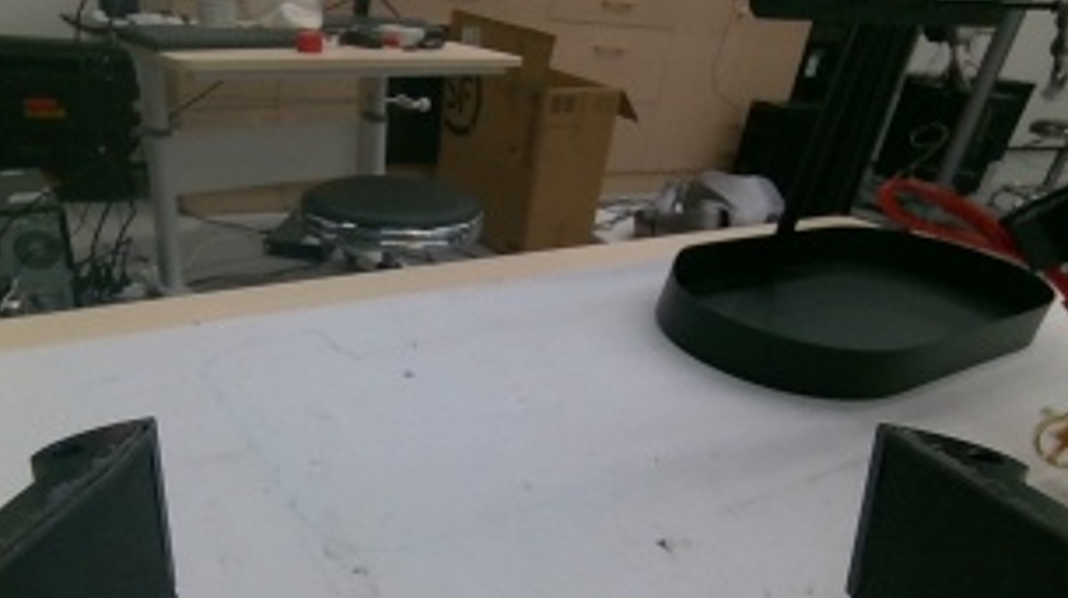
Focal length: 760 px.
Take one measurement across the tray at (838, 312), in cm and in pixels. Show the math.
True span ≈ 24.2 cm
Opposite edges: (656, 312), (1045, 312)
Span in the image = 1045 − 656 = 389 px
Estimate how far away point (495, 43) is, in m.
2.135
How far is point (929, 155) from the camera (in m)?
3.280
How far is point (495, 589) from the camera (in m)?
0.265
